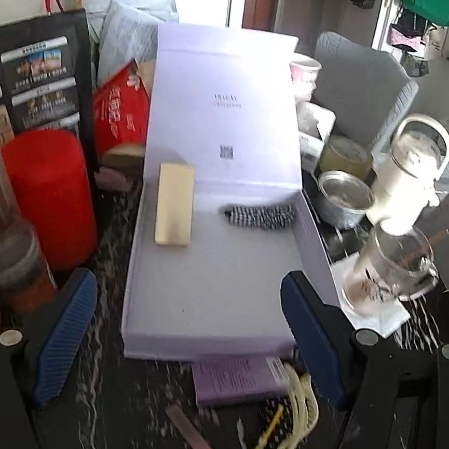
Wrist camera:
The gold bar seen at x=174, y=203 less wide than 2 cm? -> no
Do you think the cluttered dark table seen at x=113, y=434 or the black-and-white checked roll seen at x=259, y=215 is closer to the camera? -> The closer one is the cluttered dark table.
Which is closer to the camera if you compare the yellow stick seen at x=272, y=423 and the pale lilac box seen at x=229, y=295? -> Pretty sure it's the yellow stick.
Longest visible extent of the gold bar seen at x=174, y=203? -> Looks like 10.3 cm.
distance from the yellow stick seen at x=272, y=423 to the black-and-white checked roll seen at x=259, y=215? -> Around 27.8 cm.
